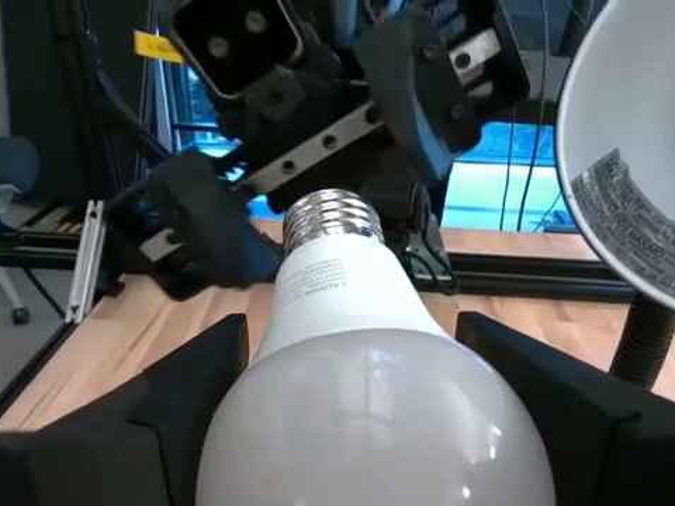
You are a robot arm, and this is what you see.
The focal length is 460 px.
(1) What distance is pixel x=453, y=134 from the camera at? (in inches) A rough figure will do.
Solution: roughly 7 in
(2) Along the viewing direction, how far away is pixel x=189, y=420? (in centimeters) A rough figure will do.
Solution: roughly 7 cm
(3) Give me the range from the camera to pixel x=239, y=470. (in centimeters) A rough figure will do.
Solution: roughly 6 cm
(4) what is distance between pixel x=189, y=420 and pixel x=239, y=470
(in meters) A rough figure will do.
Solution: roughly 0.01 m
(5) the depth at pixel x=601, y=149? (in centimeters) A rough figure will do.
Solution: roughly 17 cm
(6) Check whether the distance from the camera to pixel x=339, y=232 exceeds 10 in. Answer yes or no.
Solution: no
